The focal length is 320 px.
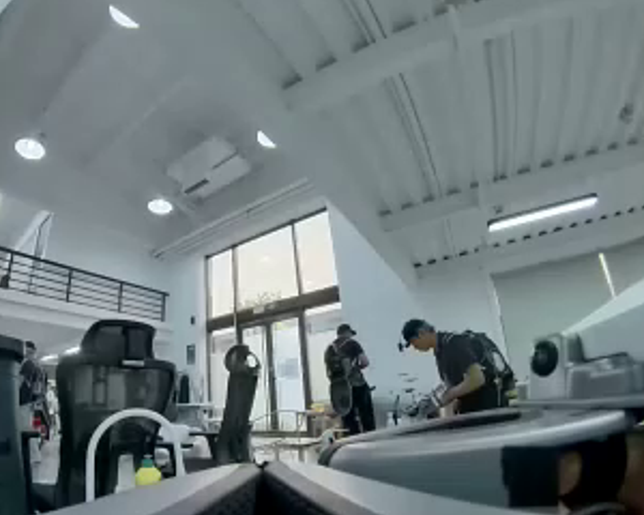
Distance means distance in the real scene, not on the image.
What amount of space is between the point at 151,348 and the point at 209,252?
627.3 centimetres

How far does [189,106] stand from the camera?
4.27 metres

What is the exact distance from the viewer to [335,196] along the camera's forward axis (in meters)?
2.73

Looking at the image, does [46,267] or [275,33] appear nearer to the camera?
[275,33]

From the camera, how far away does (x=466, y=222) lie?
3.99 m

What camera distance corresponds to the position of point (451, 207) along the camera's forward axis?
3.32 meters

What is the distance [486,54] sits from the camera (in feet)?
6.09

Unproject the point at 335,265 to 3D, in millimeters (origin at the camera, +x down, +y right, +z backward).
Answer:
(125, 243, -5642)

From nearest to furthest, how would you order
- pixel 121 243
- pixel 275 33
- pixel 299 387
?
pixel 275 33
pixel 299 387
pixel 121 243

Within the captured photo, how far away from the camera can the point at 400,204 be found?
11.331 ft

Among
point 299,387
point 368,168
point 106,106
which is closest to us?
point 368,168

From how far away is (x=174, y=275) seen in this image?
691.6 centimetres

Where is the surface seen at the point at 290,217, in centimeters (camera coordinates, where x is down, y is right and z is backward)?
(-80.3, -60.9, -650.6)

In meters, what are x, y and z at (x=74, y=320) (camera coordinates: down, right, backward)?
(1.000, -4.381, -4.627)

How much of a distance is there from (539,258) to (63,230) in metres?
8.05

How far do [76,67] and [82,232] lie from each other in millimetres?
3336

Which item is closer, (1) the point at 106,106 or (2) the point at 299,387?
(1) the point at 106,106

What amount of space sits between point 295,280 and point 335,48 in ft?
15.41

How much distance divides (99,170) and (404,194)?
498.5cm

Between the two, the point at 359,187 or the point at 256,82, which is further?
the point at 359,187

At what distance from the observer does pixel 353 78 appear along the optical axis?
1746mm

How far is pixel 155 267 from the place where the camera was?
6.74 m

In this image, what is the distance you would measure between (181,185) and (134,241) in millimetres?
1869
